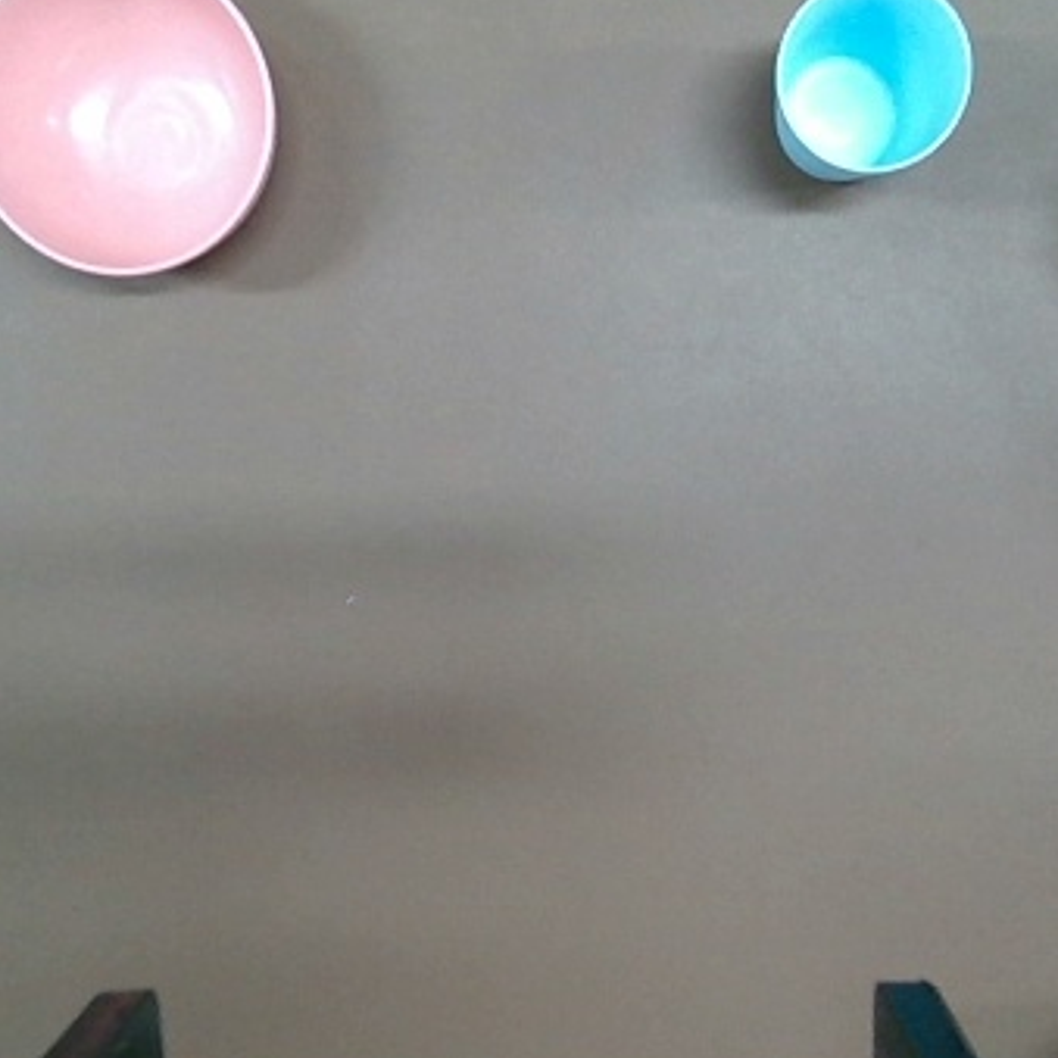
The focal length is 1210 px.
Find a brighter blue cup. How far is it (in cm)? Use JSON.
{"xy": [878, 48], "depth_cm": 52.3}
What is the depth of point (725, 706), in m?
0.58
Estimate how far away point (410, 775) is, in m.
0.59
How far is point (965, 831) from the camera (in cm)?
59.1
